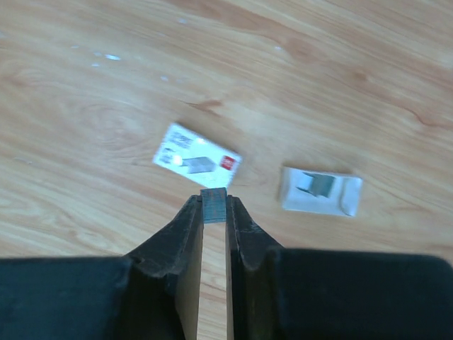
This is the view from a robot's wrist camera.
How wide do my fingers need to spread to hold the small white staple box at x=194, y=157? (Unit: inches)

1.2

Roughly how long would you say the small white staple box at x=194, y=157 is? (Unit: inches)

2.1

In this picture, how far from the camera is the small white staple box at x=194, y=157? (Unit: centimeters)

20.7

